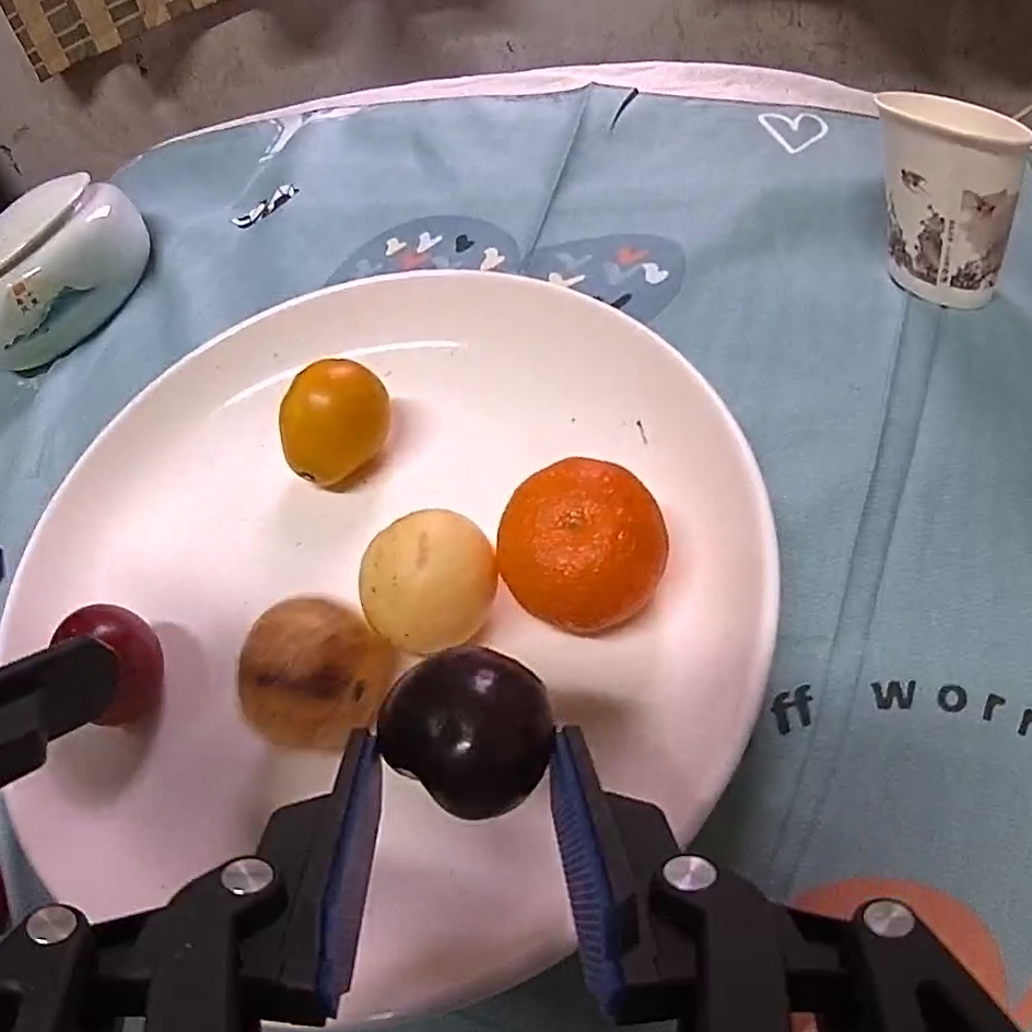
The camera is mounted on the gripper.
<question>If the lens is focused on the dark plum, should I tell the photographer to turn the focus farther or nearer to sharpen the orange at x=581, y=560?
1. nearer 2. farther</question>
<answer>2.</answer>
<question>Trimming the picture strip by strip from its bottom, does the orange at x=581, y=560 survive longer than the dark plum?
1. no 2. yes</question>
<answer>2.</answer>
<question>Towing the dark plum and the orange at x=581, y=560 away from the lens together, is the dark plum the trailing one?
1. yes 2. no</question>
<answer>1.</answer>
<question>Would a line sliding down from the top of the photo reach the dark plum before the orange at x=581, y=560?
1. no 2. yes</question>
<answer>1.</answer>
